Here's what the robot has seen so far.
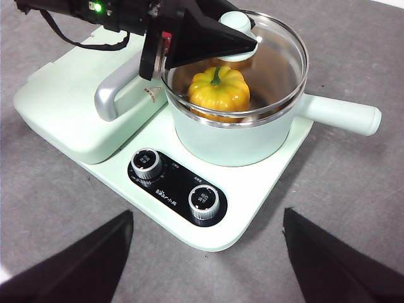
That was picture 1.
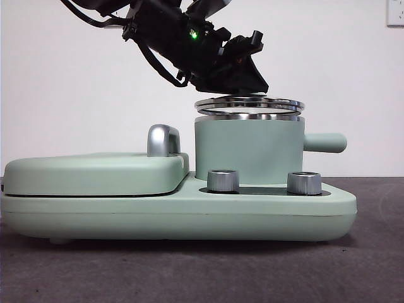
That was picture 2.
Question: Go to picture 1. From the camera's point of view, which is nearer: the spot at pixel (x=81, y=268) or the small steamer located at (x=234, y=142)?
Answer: the spot at pixel (x=81, y=268)

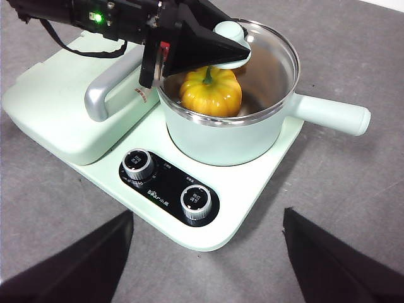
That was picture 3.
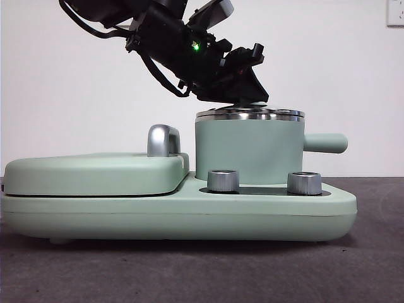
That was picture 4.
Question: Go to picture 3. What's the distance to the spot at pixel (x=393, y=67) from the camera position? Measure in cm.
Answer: 51.0 centimetres

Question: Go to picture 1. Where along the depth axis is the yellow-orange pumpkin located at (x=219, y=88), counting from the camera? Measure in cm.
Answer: 34.6 centimetres

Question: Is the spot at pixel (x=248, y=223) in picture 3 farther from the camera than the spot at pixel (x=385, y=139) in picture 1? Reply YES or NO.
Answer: NO

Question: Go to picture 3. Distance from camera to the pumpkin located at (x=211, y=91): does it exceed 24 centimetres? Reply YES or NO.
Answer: YES

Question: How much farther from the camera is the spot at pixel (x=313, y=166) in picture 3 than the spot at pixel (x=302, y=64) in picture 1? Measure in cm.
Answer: 10.4 centimetres

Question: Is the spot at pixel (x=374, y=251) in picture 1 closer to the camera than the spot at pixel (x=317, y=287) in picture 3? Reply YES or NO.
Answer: NO

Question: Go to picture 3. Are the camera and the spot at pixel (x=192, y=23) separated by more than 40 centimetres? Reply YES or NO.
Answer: NO

